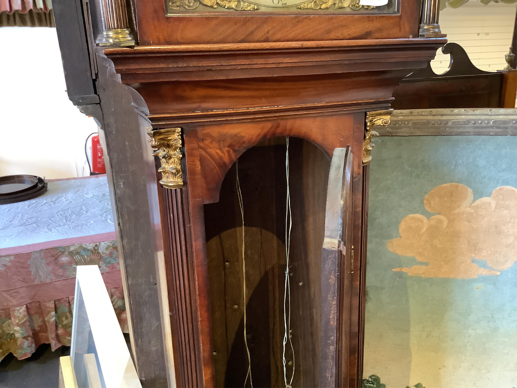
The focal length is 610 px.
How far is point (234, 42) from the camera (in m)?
0.850
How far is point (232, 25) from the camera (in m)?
0.846
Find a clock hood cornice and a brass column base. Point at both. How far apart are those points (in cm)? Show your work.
Clock hood cornice: at (269, 58), depth ≈ 86.3 cm
Brass column base: at (116, 38), depth ≈ 79.0 cm
Difference in the image plane ≈ 20.0 cm
Depth difference = 86.3 - 79.0 = 7.3 cm
Distance = sqrt(difference in the image plane^2 + depth difference^2) = sqrt(20.0^2 + 7.3^2) = 21.3 cm
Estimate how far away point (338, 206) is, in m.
0.724
